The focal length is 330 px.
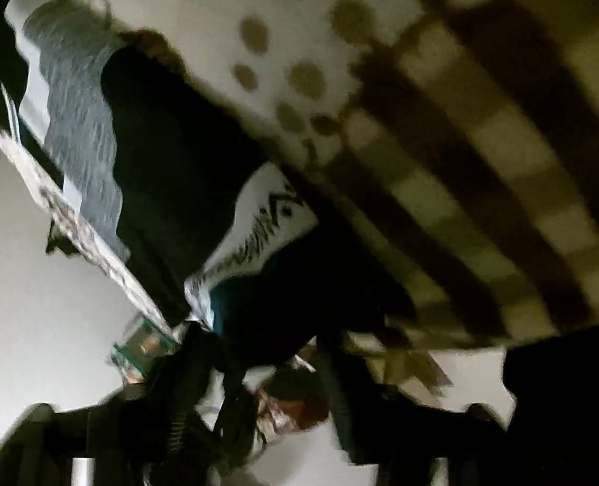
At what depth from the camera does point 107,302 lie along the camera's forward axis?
1546 mm

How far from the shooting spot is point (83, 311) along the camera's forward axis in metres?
1.471

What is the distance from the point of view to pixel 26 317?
130.0cm

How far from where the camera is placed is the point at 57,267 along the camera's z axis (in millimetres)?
1461

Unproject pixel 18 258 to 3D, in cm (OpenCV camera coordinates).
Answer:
(-159.4, 9.0, 136.2)

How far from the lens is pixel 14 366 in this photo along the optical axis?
118.3cm

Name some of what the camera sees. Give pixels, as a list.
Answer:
- sweater (87, 98)

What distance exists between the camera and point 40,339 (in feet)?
4.301

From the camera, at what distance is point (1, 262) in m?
1.304

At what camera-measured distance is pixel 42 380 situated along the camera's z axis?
48.90 inches

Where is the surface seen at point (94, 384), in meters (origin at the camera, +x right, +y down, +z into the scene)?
(-1.072, 0.763, 1.377)
